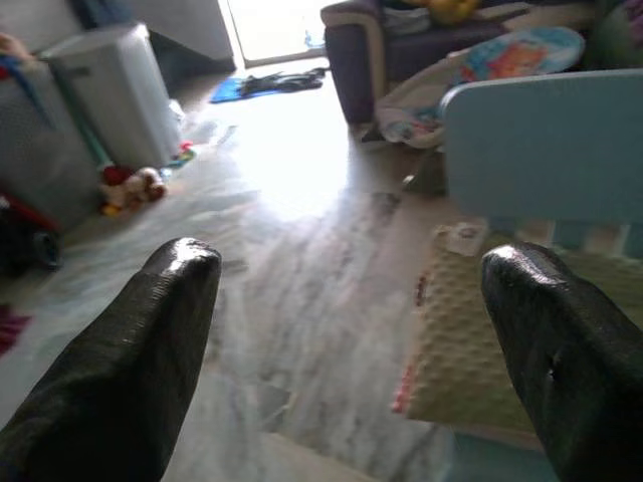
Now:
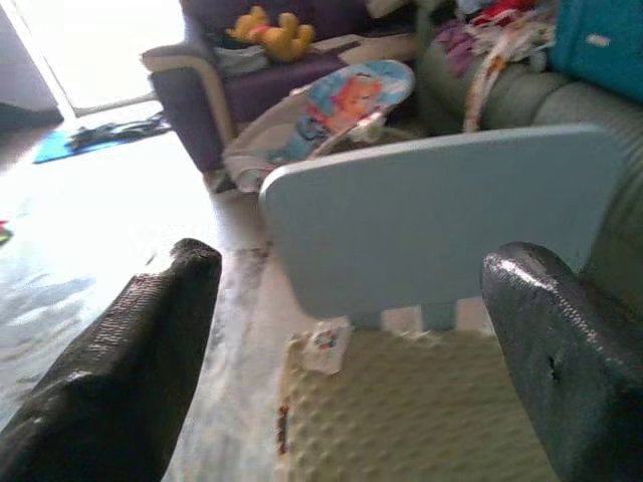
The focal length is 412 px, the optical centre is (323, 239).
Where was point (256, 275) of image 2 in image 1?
[387, 216]
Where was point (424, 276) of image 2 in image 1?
[565, 193]
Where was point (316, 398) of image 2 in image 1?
[453, 270]
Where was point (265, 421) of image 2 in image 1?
[379, 327]
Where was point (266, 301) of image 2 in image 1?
[394, 238]
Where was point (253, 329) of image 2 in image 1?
[380, 258]
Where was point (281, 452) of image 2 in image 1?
[417, 305]
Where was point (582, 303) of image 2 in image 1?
on the gripper
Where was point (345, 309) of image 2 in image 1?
[487, 211]
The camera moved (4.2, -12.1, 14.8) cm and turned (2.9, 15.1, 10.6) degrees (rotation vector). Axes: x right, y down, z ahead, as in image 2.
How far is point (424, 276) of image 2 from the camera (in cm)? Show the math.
In image 1: (565, 193)
Lens distortion: small
With the camera's turn undone = (565, 193) rotated by (-2.9, -15.1, -10.6) degrees = (427, 188)
Disparity in y = 188 - 276 = -88 px
Pixels from centre = 188 - 239 = -51 px
Depth = (focal length · move down - pixels from centre · move ahead) / disparity = (412 · (-12.1) - (-51) · 14.8) / (-88) = (-4985.2 - (-754.8)) / (-88) = -4230.4 / (-88) = 48.1 cm
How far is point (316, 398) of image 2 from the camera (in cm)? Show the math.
In image 1: (453, 270)
Lens distortion: small
With the camera's turn undone = (453, 270) rotated by (-2.9, -15.1, -10.6) degrees = (346, 275)
Disparity in y = 275 - 398 = -123 px
Pixels from centre = 275 - 239 = 36 px
Depth = (focal length · move down - pixels from centre · move ahead) / disparity = (412 · (-12.1) - 36 · 14.8) / (-123) = (-4985.2 - 532.8) / (-123) = -5518 / (-123) = 44.9 cm
